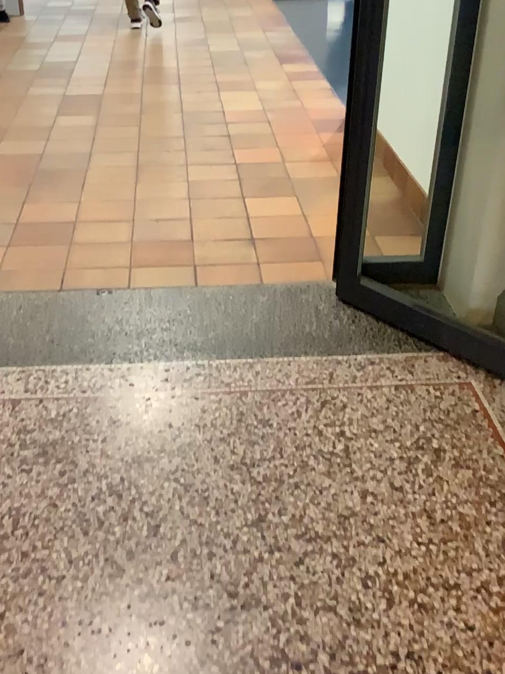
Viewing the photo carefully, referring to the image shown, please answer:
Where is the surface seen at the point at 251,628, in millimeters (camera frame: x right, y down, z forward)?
(-2, 612, 1765)

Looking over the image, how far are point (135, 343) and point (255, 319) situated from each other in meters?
0.43

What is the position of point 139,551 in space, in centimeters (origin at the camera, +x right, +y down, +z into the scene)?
(-26, 50, 196)

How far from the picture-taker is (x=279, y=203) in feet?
12.9

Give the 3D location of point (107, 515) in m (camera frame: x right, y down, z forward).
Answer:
(-0.36, 0.44, 2.07)

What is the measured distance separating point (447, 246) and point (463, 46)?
65 centimetres

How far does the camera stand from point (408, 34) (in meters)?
3.71

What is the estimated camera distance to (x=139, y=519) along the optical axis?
2.06 meters

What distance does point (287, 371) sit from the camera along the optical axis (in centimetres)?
266

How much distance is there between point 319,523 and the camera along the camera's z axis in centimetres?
206

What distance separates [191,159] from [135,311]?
67.0 inches

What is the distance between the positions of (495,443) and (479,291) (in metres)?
0.70

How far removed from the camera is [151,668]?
5.48 feet

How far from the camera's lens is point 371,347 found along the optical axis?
2.80m

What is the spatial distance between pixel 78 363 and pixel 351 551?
44.9 inches

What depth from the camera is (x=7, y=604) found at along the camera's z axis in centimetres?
181

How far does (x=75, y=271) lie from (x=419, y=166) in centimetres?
153

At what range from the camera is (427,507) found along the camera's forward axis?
212 cm
